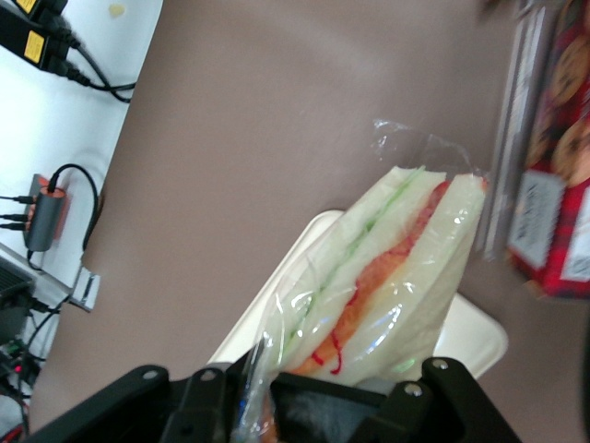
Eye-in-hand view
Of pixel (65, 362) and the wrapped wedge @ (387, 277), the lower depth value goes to the wrapped wedge @ (387, 277).
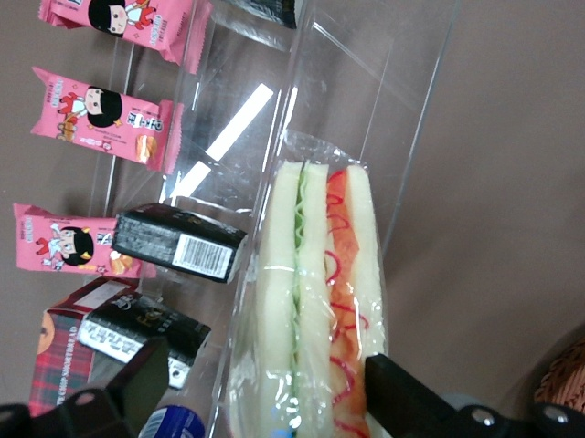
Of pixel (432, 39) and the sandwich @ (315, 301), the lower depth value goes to the sandwich @ (315, 301).
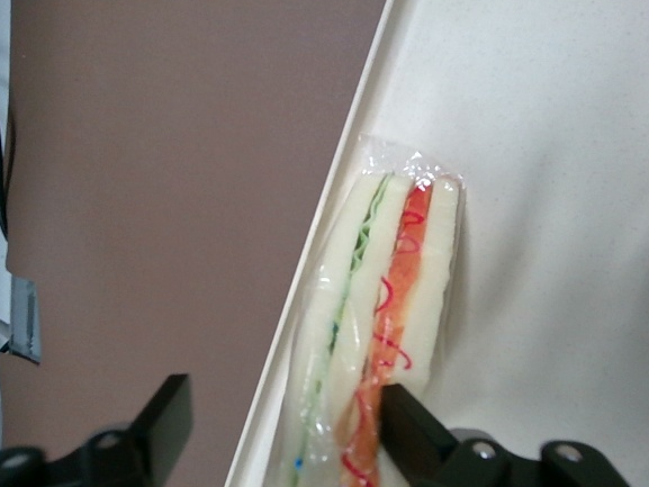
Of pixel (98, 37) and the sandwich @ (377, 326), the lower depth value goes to the sandwich @ (377, 326).
